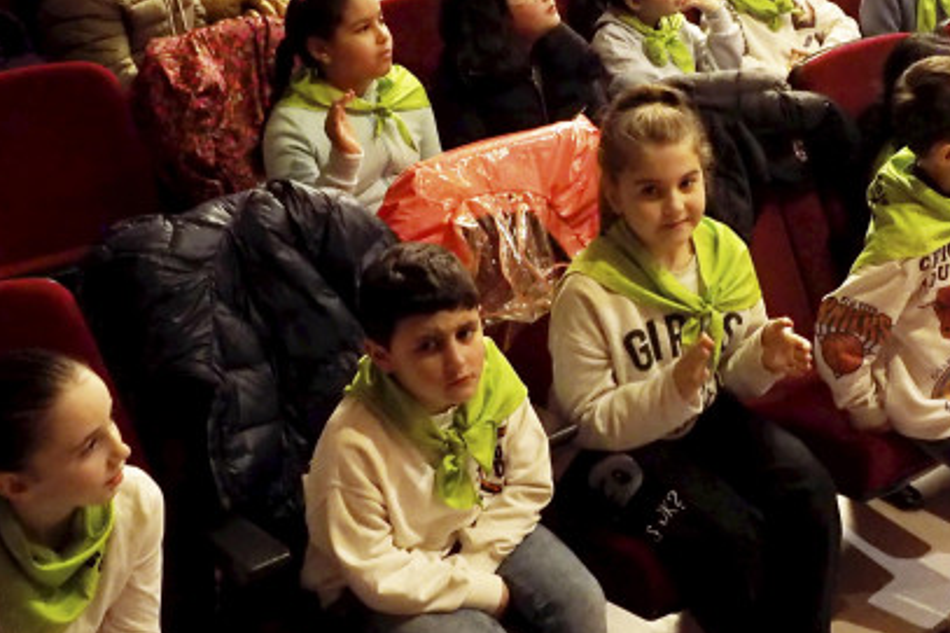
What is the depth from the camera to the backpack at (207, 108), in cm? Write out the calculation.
Edges: (208, 24), (207, 200)
True size across the view ≈ 33.8 cm
Size in pixels = √((208 - 207)² + (200 - 24)²) = 176 px
Focal length ≈ 1460 px
Distance from the camera = focal length · true size / size in pixels = 1460 · 33.8 / 176 = 280.4 cm
